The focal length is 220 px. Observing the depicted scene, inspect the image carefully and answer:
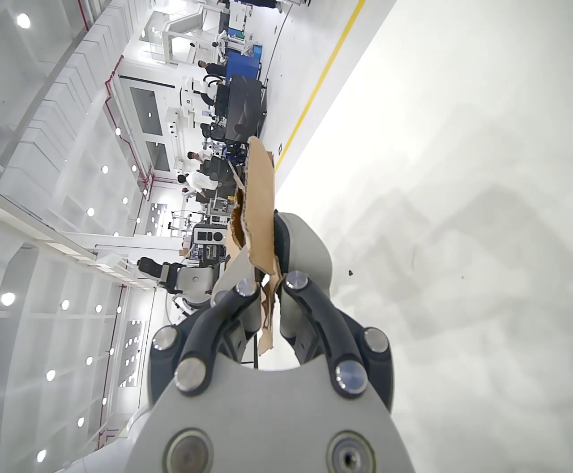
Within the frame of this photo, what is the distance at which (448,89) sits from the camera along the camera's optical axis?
7.11 inches

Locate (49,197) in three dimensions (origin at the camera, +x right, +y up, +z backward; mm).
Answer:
(-4364, 534, -3690)

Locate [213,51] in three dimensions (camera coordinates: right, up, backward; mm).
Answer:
(-1532, 3930, -4589)

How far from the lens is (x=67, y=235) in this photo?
4.079 m

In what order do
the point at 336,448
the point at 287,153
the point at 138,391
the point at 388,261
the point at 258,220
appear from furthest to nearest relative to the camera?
the point at 138,391
the point at 287,153
the point at 388,261
the point at 258,220
the point at 336,448

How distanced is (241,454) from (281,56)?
3.535 metres

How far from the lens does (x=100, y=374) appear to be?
4.949 meters

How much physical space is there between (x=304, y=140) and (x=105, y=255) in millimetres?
5068

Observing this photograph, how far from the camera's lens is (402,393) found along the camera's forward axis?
20.4cm

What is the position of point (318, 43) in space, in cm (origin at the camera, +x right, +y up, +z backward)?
(32.1, 160.8, -179.1)

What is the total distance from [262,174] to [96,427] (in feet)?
25.646

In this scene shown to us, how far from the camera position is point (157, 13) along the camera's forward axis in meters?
5.063

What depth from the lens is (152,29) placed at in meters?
5.095

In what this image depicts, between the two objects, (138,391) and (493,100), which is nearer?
(493,100)

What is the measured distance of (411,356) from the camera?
200 mm

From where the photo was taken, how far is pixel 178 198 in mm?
6298

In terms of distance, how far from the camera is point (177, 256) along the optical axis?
4.787 meters

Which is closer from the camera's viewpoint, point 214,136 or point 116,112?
point 214,136

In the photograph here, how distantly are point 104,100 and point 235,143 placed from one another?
13.135 feet

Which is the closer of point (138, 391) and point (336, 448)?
point (336, 448)

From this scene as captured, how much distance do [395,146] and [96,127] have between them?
22.533ft

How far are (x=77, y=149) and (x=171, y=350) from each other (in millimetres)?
6088

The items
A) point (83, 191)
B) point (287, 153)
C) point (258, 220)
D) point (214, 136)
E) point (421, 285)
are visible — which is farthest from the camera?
point (83, 191)
